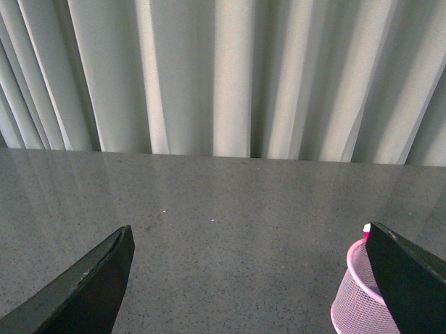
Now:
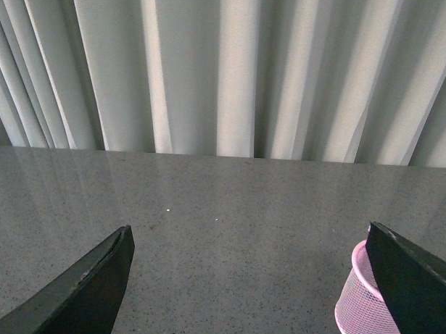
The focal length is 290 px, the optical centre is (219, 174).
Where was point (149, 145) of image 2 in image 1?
[145, 145]
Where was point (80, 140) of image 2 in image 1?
[76, 141]
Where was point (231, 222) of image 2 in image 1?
[227, 223]
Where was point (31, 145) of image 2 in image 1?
[27, 146]
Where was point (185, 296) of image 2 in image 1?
[181, 298]
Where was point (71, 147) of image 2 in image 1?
[67, 148]
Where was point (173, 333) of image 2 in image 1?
out of view
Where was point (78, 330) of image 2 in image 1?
on the gripper
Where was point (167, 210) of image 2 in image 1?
[163, 211]
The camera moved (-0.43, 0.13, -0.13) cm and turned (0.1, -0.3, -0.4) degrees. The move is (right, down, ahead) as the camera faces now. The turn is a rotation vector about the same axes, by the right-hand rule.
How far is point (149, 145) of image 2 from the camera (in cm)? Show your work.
Same point in image 1: (145, 145)
Lens distortion: small
Corrected for the turn = (145, 145) rotated by (-0.1, 0.3, 0.4) degrees = (147, 145)
Parallax in x = 147 - 149 = -2 px, too small to triangulate
Depth: about 72.4 cm
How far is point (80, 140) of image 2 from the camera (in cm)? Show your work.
Same point in image 1: (76, 141)
Lens distortion: small
Corrected for the turn = (76, 141) rotated by (-0.1, 0.3, 0.4) degrees = (78, 141)
Parallax in x = 78 - 80 = -2 px, too small to triangulate
Depth: about 69.0 cm
